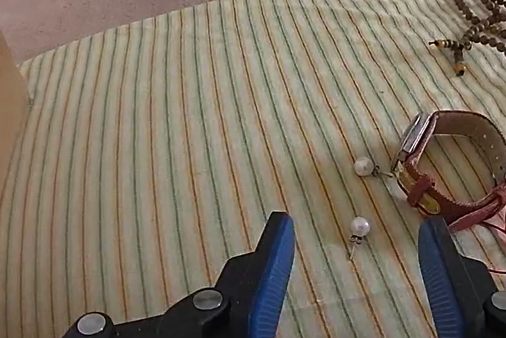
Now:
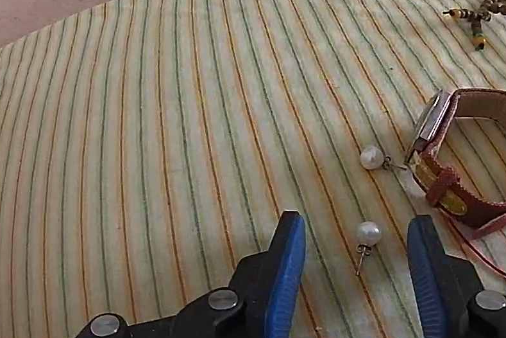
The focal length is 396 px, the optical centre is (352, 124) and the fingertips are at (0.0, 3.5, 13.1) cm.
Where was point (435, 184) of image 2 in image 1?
[414, 187]
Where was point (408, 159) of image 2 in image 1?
[394, 168]
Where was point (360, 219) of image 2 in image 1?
[353, 215]
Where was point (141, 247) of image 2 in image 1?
[172, 238]
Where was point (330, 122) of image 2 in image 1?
[330, 136]
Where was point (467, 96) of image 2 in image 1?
[445, 116]
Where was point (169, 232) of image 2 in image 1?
[196, 225]
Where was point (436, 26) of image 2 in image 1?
[422, 54]
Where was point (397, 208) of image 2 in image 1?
[383, 207]
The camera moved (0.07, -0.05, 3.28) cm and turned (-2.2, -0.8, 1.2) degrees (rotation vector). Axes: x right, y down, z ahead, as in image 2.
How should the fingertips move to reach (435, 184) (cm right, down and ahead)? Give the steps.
Match in image 1: (414, 187)
Lens distortion: small
With the camera's turn undone = (414, 187) rotated by (2.2, 0.8, -1.2) degrees = (420, 170)
Parallax in x = 420 - 435 = -15 px
Pixels from centre = 420 - 352 = 68 px
Depth = (focal length · move right - pixels from centre · move ahead) / parallax = (396 · 0.07 - 68 · 3.28) / (-15) = (27.72 - 223.04) / (-15) = -195.32 / (-15) = 13.0 cm
Right of the camera = (x - centre x) · depth / focal length = (435 - 352) · 13.0 / 396 = 2.7 cm
Down from the camera = (y - centre y) · depth / focal length = (184 - 124) · 13.0 / 396 = 2.0 cm
Offset = (right, down, depth) - fingertips = (2.7, 2.0, 13.0) - (0.0, 3.5, 13.1) = (2.7, -1.5, -0.1) cm
Would the fingertips close on that exact spot? maybe
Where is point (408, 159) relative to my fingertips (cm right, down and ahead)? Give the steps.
Match in image 1: (394, 168)
Lens distortion: small
With the camera's turn undone = (394, 168) rotated by (2.2, 0.8, -1.2) degrees = (400, 152)
Parallax in x = 400 - 408 = -8 px, too small to triangulate
Estimated depth ≈ 14.4 cm
Right of the camera = (x - centre x) · depth / focal length = (408 - 352) · 14.4 / 396 = 2.0 cm
Down from the camera = (y - centre y) · depth / focal length = (159 - 124) · 14.4 / 396 = 1.3 cm
Offset = (right, down, depth) - fingertips = (2.0, 1.3, 14.4) - (0.0, 3.5, 13.1) = (2.0, -2.2, 1.3) cm
Would the fingertips close on that exact spot? no
